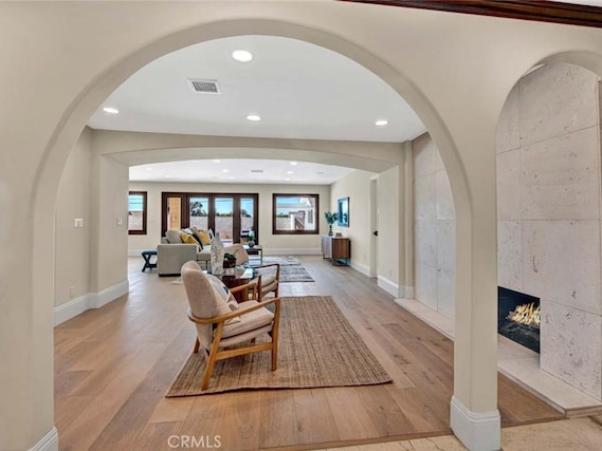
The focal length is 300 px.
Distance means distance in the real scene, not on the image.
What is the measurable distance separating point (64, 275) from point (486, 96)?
4674 mm

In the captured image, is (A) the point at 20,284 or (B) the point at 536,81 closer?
(A) the point at 20,284

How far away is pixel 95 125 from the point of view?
393cm

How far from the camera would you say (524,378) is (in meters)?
2.30

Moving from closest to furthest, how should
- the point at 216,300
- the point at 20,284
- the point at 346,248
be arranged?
the point at 20,284
the point at 216,300
the point at 346,248

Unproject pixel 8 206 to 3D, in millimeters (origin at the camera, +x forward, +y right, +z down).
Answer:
(1370, -1367, -90)

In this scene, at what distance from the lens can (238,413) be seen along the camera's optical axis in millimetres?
1958

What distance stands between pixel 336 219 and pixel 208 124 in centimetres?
603

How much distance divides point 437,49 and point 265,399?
8.15 feet

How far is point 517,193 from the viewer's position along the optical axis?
2611 millimetres

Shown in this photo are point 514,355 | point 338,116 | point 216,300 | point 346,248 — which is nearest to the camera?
point 216,300

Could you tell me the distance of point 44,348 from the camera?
1475mm

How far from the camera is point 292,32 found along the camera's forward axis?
1566mm

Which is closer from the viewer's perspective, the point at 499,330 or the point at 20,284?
the point at 20,284

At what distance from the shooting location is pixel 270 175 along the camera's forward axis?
8507 millimetres

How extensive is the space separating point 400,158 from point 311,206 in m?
5.96

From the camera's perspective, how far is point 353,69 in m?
2.47

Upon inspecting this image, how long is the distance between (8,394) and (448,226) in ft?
13.5

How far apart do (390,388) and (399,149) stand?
142 inches

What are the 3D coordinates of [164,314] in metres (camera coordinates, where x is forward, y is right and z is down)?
(3.93, -1.82, 1.18)

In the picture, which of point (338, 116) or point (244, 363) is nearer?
point (244, 363)

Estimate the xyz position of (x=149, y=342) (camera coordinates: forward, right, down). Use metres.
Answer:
(3.04, -1.56, 1.21)

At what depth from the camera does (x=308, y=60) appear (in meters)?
2.35
